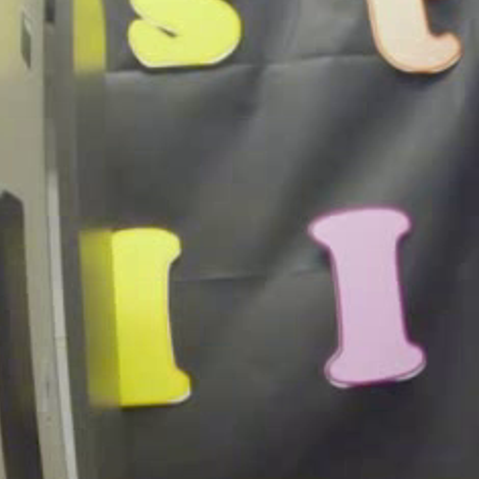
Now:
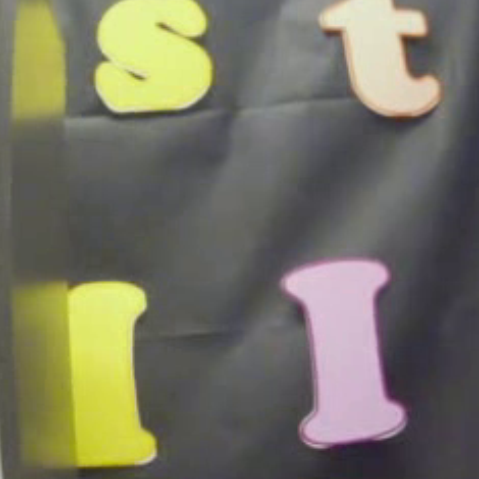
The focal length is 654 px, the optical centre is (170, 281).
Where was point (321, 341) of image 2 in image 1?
[345, 286]
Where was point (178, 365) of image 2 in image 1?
[209, 308]
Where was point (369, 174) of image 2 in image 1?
[392, 127]
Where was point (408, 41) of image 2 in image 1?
[429, 1]
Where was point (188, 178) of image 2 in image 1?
[218, 129]
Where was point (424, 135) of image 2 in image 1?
[444, 90]
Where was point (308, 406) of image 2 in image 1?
[333, 348]
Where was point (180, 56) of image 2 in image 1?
[209, 13]
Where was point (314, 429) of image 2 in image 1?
[338, 369]
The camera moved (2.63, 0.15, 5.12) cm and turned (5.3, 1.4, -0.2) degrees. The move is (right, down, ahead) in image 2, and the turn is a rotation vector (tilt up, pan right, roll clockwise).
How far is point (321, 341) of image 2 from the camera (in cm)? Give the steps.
In image 1: (345, 286)
Lens distortion: too large to triangulate
Depth ≈ 89.5 cm
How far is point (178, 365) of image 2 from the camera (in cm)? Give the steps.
In image 1: (209, 308)
Lens distortion: too large to triangulate
Depth ≈ 93.6 cm
